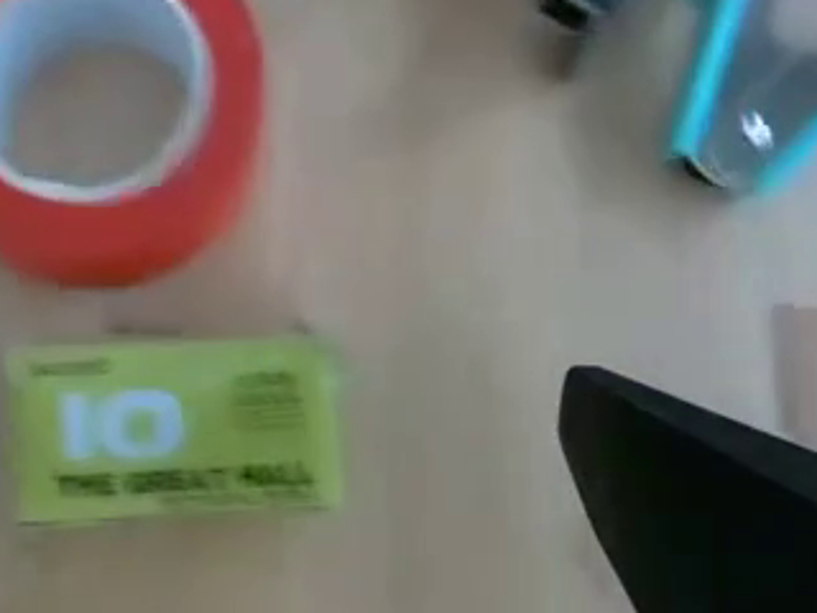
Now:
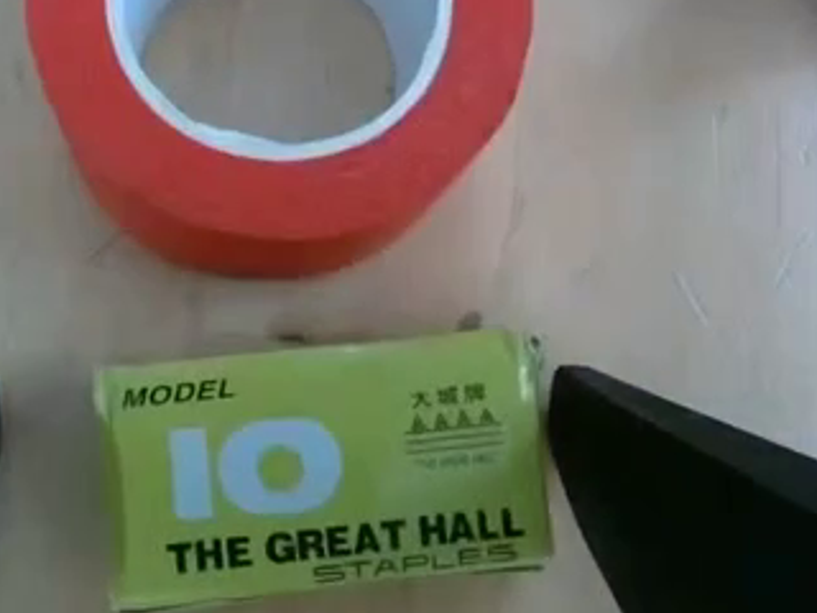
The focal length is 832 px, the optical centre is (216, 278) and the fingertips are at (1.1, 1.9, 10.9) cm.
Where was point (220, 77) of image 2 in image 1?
[52, 135]
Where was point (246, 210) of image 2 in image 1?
[65, 239]
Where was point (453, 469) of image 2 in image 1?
[265, 433]
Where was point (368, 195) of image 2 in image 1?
[156, 225]
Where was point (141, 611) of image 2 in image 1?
[35, 524]
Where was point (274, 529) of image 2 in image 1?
[134, 470]
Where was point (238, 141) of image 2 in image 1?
[54, 190]
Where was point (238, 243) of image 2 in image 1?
[65, 263]
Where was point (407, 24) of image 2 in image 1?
[192, 89]
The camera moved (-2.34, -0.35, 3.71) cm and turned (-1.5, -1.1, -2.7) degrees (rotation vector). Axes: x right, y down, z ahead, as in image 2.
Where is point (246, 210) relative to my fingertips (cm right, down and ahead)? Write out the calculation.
Same point in image 1: (65, 239)
Lens distortion: small
Without the rotation = (65, 239) rotated by (1.5, 1.1, 2.7) degrees = (84, 211)
Disparity in x = 84 - 246 = -162 px
Pixels from centre = 84 - 216 = -132 px
Depth = (focal length * move right - pixels from centre * move ahead) / disparity = (832 * (-2.34) - (-132) * 3.71) / (-162) = (-1946.88 - (-489.72)) / (-162) = -1457.16 / (-162) = 9.0 cm
Right of the camera = (x - centre x) * depth / focal length = (246 - 216) * 9.0 / 832 = 0.3 cm
Down from the camera = (y - centre y) * depth / focal length = (210 - 278) * 9.0 / 832 = -0.7 cm
From the fingertips = (right, down, depth) - fingertips = (0.3, -0.7, 9.0) - (1.1, 1.9, 10.9) = (-0.8, -2.6, -1.9) cm
If I closed now, would that point be between the fingertips? no
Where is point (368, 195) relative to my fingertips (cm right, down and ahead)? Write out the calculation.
Same point in image 1: (156, 225)
Lens distortion: small
Without the rotation = (156, 225) rotated by (1.5, 1.1, 2.7) degrees = (175, 201)
Disparity in x = 175 - 368 = -193 px
Pixels from centre = 175 - 216 = -41 px
Depth = (focal length * move right - pixels from centre * move ahead) / disparity = (832 * (-2.34) - (-41) * 3.71) / (-193) = (-1946.88 - (-152.11)) / (-193) = -1794.77 / (-193) = 9.3 cm
Right of the camera = (x - centre x) * depth / focal length = (368 - 216) * 9.3 / 832 = 1.7 cm
Down from the camera = (y - centre y) * depth / focal length = (195 - 278) * 9.3 / 832 = -0.9 cm
From the fingertips = (right, down, depth) - fingertips = (1.7, -0.9, 9.3) - (1.1, 1.9, 10.9) = (0.6, -2.8, -1.6) cm
If I closed now, would that point be between the fingertips? no
